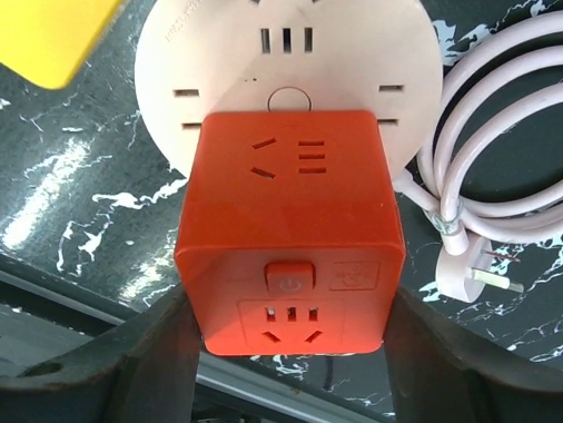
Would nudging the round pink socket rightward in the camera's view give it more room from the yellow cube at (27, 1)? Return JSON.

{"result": "yes"}

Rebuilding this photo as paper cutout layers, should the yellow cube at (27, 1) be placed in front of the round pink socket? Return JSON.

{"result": "yes"}

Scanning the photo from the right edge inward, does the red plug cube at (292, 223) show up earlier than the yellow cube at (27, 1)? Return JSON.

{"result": "yes"}

